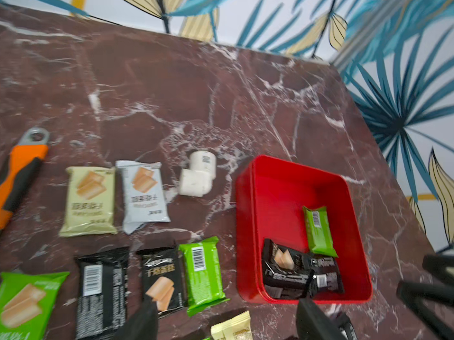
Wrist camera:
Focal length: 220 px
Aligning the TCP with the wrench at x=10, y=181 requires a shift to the left.
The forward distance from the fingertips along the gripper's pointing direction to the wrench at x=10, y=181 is 5.5 inches.
